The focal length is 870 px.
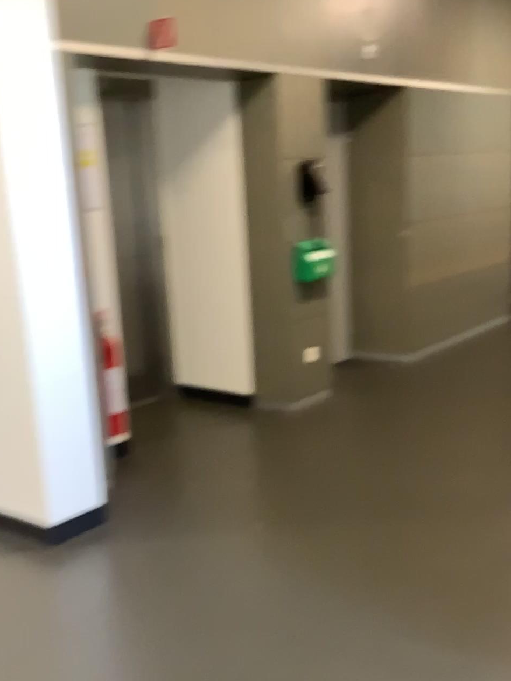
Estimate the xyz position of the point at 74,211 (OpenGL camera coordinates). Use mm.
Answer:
(-831, 588, -4068)

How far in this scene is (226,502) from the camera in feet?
13.7

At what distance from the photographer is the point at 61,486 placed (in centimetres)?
382

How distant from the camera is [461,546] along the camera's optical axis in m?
3.52

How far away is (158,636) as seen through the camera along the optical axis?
2969 millimetres

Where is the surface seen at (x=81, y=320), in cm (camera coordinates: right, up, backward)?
(-80, 9, -406)

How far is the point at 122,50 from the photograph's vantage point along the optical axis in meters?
4.17

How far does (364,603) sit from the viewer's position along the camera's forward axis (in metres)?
3.11

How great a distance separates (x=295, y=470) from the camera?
4.56m

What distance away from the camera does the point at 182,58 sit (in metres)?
4.53

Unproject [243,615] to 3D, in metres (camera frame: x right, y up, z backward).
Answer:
(-0.04, -0.98, -3.07)

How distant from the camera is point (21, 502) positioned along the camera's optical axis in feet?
12.6
